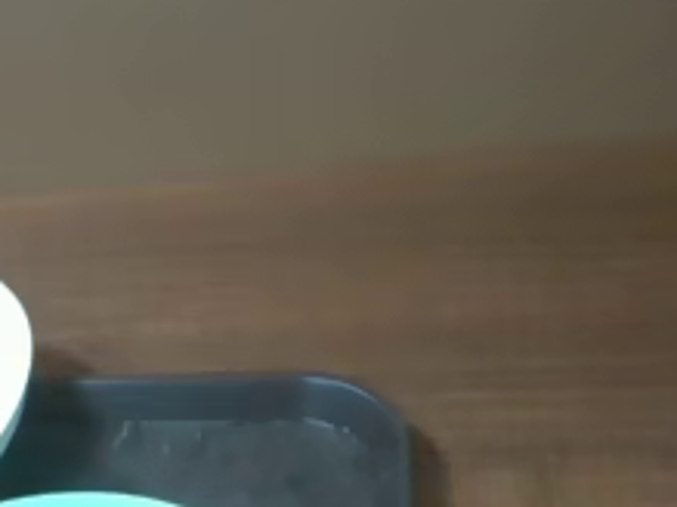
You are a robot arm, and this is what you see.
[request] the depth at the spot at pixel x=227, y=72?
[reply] 59.5 centimetres.
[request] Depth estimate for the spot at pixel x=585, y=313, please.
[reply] 46.2 centimetres.
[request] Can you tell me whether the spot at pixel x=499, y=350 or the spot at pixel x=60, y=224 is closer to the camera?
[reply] The spot at pixel x=499, y=350.
